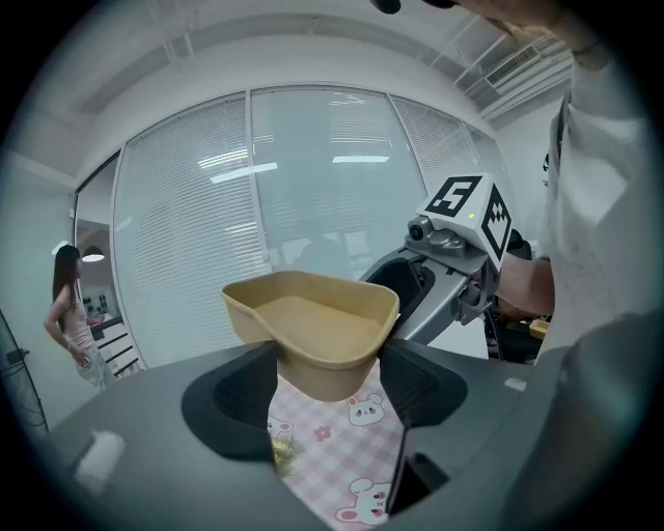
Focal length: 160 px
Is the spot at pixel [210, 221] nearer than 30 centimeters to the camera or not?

No

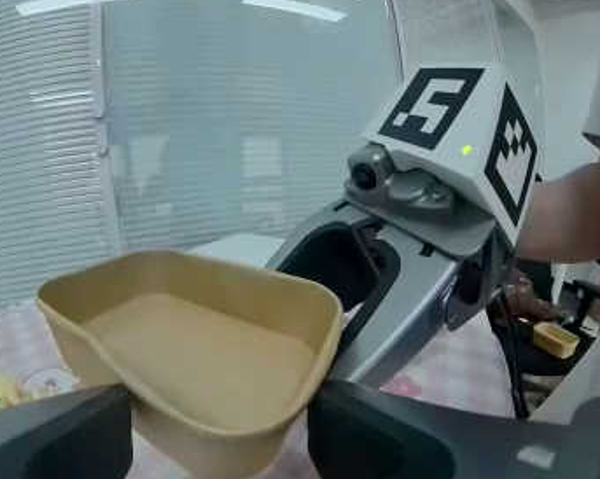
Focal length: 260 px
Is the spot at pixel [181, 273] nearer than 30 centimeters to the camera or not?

Yes

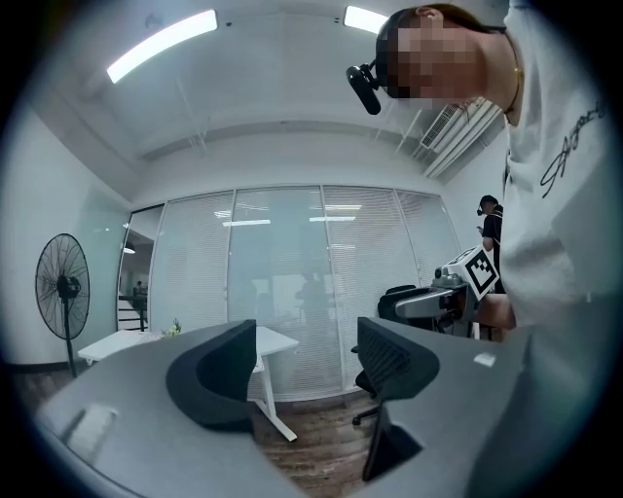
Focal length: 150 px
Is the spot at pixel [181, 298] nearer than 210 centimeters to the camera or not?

Yes

